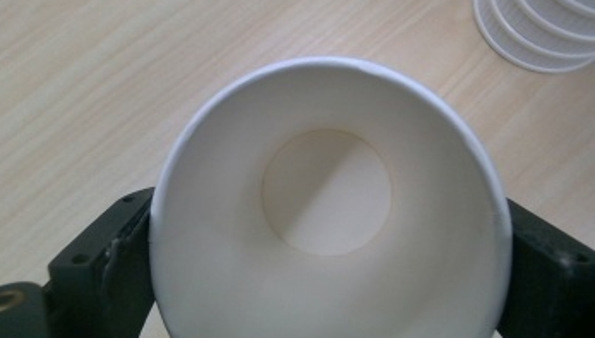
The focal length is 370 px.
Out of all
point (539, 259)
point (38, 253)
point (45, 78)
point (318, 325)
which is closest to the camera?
point (539, 259)

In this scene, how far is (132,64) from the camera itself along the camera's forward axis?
0.673 ft

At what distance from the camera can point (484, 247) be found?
0.264 feet

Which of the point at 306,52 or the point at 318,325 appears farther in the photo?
the point at 306,52

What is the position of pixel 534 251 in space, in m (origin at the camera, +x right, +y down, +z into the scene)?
(0.044, 0.015, 0.071)

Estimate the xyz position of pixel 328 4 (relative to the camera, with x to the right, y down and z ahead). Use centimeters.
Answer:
(1.7, -9.5, 22.1)

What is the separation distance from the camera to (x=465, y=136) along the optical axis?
2.92 inches

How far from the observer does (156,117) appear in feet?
0.653

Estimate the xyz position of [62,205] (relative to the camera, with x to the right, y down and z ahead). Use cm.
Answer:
(-12.3, 1.9, 18.5)

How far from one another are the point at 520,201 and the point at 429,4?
4.79 inches

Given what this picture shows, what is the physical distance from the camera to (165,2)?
0.705 ft

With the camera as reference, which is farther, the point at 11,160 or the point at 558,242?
the point at 11,160

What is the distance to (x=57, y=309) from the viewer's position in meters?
0.061

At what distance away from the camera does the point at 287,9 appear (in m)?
0.219

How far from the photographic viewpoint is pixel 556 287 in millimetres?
66

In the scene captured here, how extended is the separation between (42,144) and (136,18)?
0.089 metres

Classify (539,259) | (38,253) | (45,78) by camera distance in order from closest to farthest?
(539,259) < (38,253) < (45,78)

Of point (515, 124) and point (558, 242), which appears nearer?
point (558, 242)

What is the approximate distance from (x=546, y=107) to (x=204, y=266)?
0.681 ft

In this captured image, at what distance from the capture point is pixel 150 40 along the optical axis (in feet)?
0.686

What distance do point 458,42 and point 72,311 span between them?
22.7cm

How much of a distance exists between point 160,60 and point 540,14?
193mm
